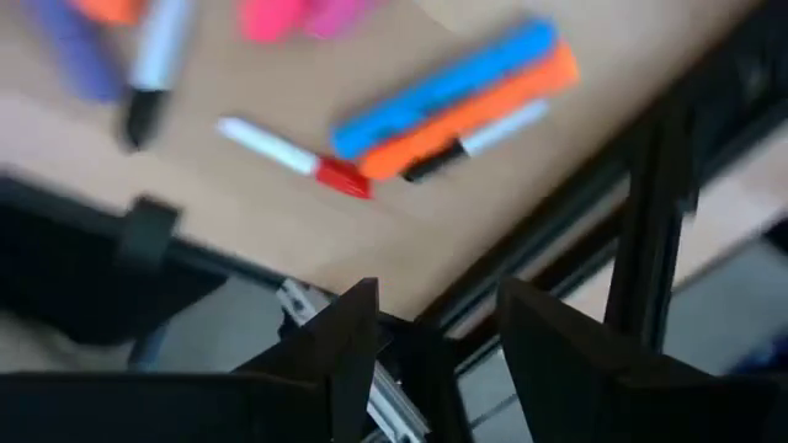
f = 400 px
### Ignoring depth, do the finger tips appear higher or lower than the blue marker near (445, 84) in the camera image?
Lower.

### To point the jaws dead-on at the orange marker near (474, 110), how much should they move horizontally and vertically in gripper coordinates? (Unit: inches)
1.2 inches right, then 1.5 inches up.

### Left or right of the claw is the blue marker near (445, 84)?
Right.

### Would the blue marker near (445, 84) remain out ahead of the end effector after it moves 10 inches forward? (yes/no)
No.

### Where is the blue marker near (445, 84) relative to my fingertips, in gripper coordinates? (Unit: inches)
0.6 inches right, then 2.0 inches up, then 4.7 inches forward.

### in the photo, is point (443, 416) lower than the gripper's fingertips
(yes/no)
Yes.

